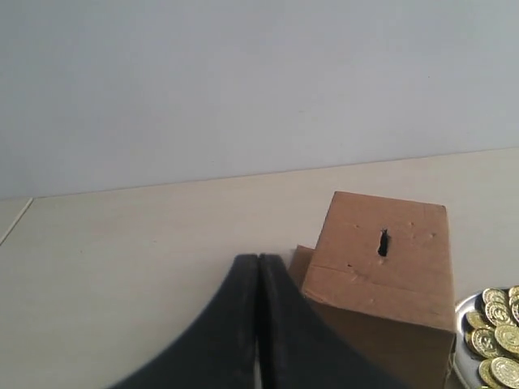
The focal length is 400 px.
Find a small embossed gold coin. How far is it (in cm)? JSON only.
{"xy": [498, 314], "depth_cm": 45.4}
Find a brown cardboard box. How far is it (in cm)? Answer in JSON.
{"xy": [390, 303], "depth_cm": 36.2}
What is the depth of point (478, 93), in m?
0.73
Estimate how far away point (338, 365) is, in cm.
6.5
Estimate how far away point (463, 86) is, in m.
0.72
